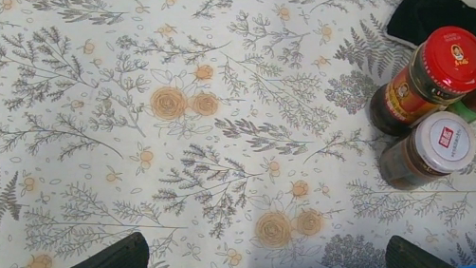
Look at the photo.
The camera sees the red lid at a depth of 15in.
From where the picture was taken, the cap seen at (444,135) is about 16in away.
